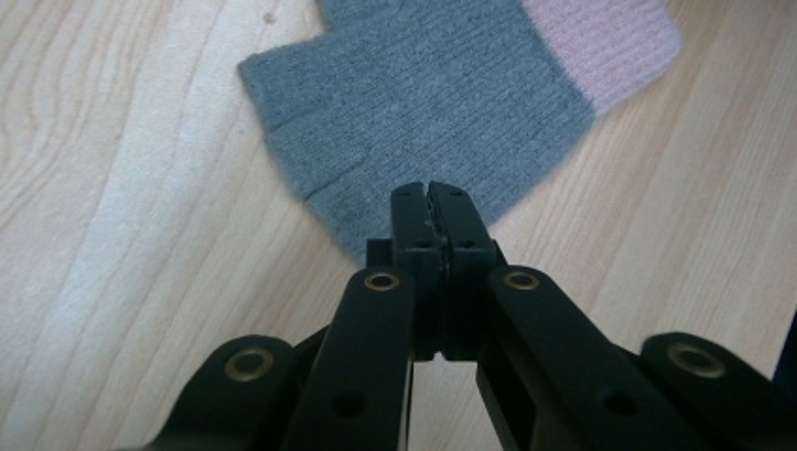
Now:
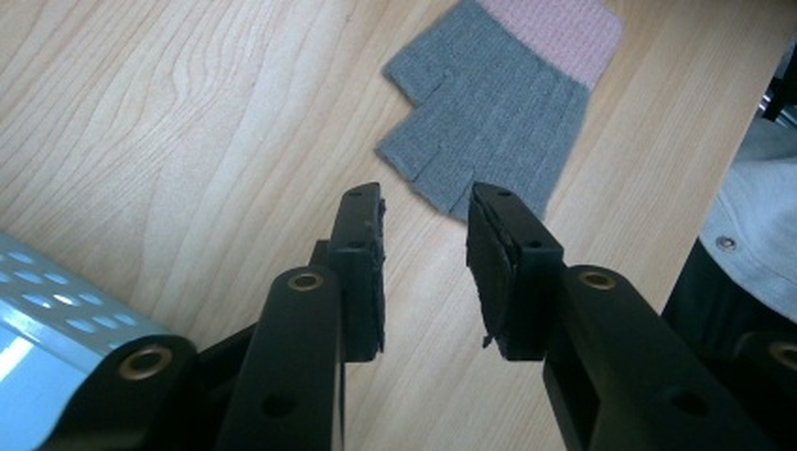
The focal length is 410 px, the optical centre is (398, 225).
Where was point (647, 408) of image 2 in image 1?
on the gripper
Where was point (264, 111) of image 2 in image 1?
[138, 180]
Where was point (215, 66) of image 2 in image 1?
[50, 112]
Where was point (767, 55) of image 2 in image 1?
out of view
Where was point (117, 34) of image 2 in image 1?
out of view
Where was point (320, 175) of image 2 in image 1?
[237, 276]
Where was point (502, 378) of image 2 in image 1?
out of view
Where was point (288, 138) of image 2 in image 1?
[181, 220]
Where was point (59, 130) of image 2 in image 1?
out of view
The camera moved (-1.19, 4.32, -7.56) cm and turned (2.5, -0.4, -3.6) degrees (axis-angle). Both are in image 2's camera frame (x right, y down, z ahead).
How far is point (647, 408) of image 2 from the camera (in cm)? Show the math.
Same point in image 1: it moves with the camera, so can't triangulate
Depth by eye ≈ 4.9 cm
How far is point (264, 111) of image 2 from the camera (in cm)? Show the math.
Same point in image 1: (138, 180)
Lens distortion: small
With the camera's turn undone = (138, 180) rotated by (-2.5, 0.4, 3.6) degrees = (146, 182)
Parallax in x = 146 - 264 = -118 px
Pixels from centre = 146 - 398 = -252 px
Depth = (focal length × move right - pixels from centre × move ahead) / parallax = (410 × (-1.19) - (-252) × (-7.56)) / (-118) = (-487.9 - 1905.12) / (-118) = -2393.02 / (-118) = 20.3 cm
